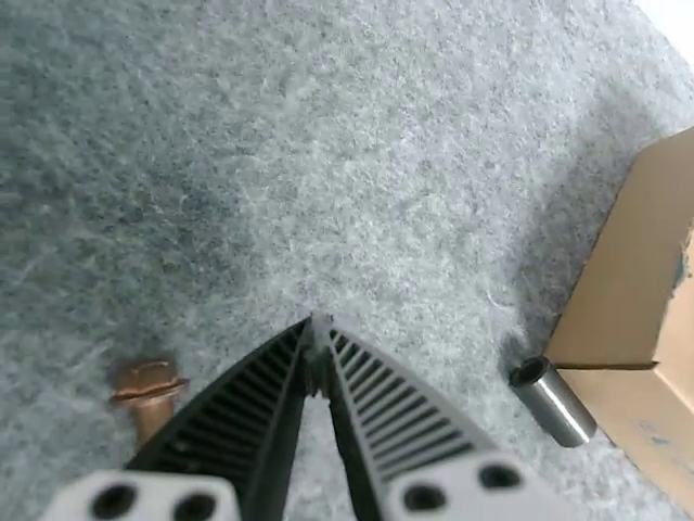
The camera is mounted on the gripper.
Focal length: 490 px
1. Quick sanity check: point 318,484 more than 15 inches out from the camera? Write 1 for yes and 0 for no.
0
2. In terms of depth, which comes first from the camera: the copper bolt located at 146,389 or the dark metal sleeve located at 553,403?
The copper bolt
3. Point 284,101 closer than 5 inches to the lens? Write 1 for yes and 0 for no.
0
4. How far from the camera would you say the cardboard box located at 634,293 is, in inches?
7.6 inches
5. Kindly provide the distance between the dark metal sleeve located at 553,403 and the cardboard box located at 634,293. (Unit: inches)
2.1 inches
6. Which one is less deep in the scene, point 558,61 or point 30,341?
Point 30,341
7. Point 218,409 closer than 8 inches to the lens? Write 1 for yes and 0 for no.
1
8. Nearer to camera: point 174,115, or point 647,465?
Point 174,115
